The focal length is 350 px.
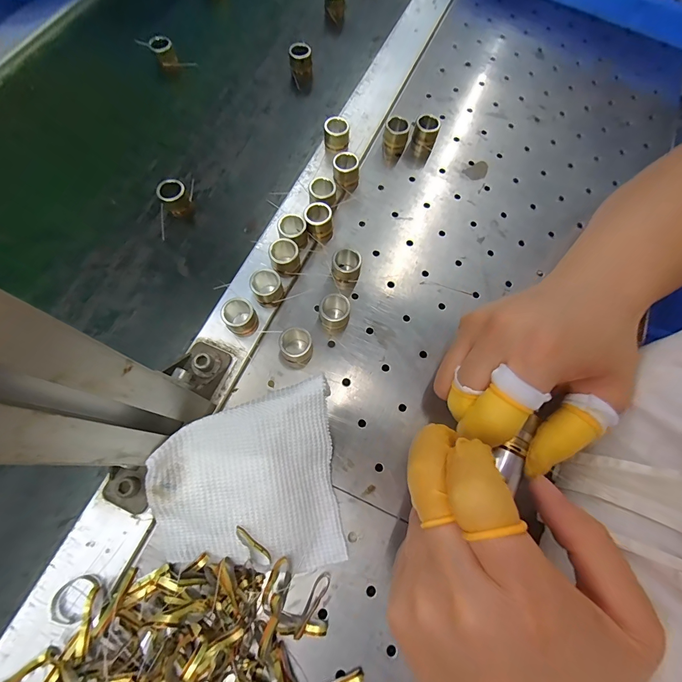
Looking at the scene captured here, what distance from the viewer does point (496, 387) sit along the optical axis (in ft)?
0.51

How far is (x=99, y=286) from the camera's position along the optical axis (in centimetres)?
25.5

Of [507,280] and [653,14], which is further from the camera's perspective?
[653,14]

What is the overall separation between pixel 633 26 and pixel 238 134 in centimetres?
44.7

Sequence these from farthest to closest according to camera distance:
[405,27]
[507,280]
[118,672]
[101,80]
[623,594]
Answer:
1. [405,27]
2. [101,80]
3. [507,280]
4. [118,672]
5. [623,594]

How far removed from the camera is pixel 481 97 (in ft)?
1.09

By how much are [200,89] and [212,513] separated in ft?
1.21

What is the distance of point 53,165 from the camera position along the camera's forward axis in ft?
0.98

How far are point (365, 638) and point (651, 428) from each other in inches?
7.08

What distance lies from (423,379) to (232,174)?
0.23 meters

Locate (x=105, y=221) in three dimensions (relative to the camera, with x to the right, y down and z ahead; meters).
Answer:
(-0.187, -0.095, 0.275)

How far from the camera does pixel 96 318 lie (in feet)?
0.81

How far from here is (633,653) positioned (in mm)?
108

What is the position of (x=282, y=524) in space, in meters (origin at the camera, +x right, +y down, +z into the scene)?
(-0.032, 0.099, 0.186)

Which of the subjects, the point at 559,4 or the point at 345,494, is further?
the point at 559,4

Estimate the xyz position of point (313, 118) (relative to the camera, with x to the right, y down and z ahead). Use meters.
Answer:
(-0.025, -0.207, 0.322)

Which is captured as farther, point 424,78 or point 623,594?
point 424,78

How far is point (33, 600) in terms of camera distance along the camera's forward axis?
0.607 feet

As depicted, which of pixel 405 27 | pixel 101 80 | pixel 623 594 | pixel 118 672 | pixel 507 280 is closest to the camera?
pixel 623 594

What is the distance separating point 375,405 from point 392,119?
0.23 metres

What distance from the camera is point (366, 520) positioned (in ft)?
0.66

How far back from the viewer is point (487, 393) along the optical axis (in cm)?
15.7

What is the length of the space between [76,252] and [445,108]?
340 mm
